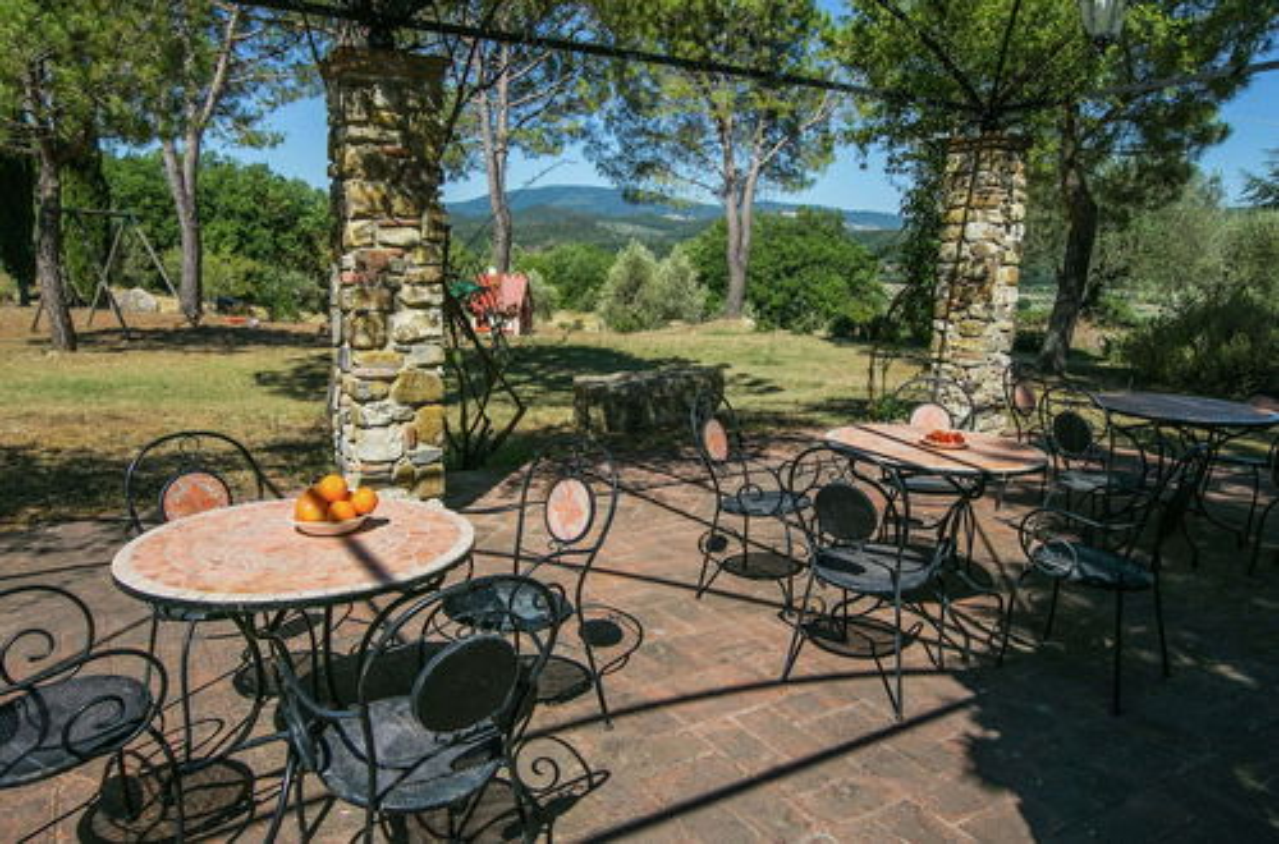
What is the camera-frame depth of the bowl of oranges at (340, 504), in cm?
263.2
